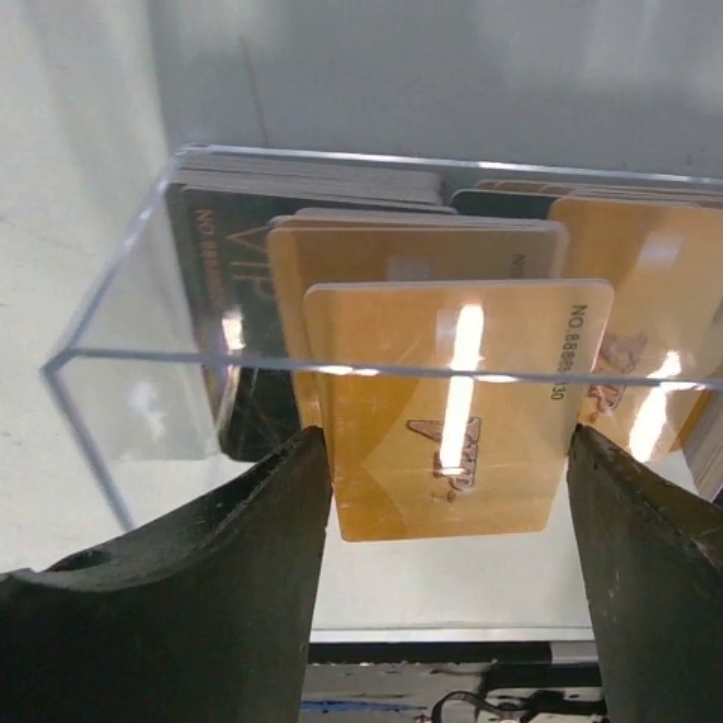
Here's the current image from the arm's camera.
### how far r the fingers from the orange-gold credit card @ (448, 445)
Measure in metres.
Approx. 0.007 m.

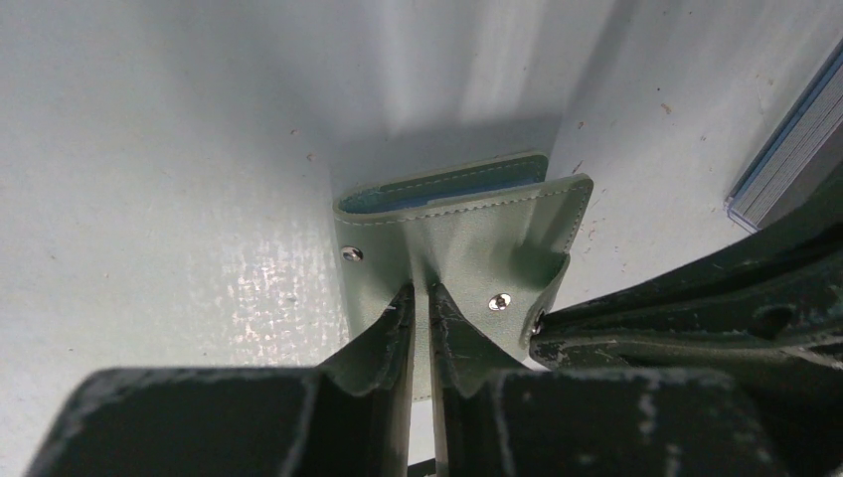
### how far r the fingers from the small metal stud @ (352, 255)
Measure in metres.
Approx. 0.033 m.

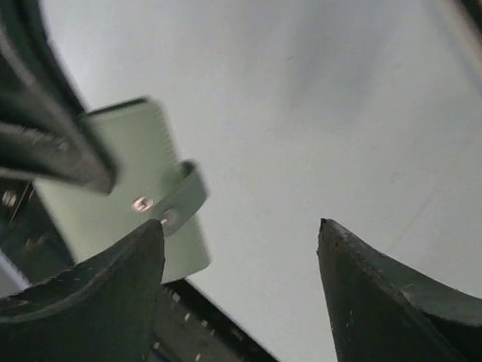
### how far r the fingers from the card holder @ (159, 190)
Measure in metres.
Approx. 0.080 m.

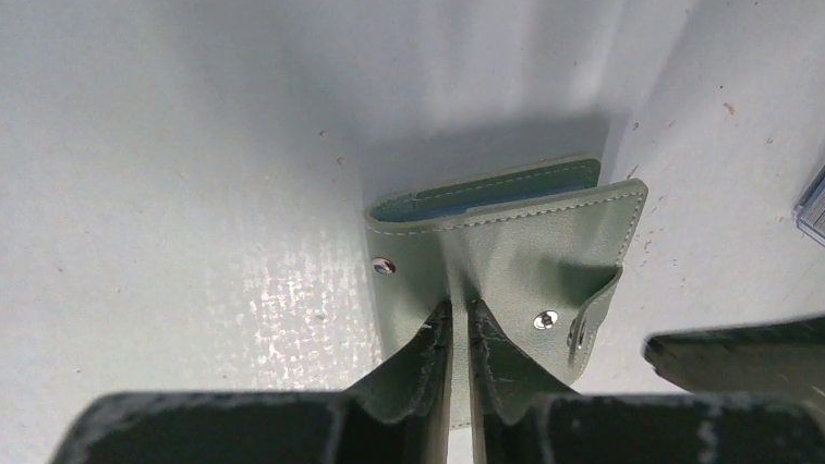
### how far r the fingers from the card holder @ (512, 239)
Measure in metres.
Approx. 0.033 m.

